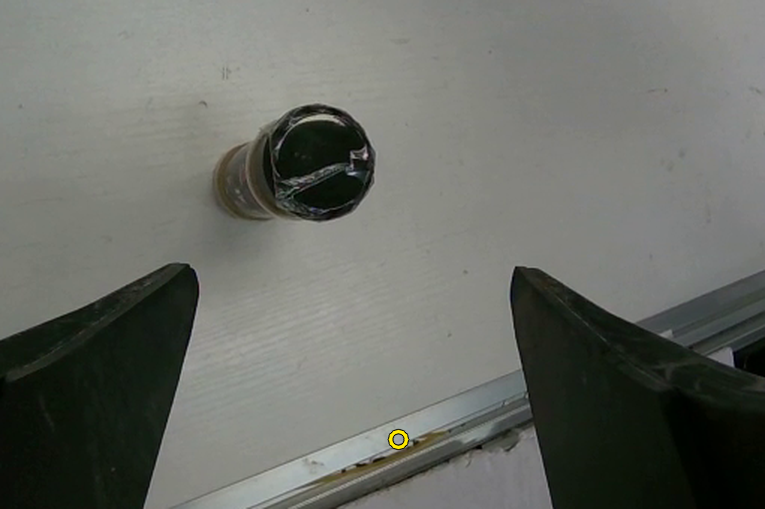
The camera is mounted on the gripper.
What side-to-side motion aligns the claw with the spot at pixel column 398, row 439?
right by 0.8 inches
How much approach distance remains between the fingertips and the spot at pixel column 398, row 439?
1.2 inches
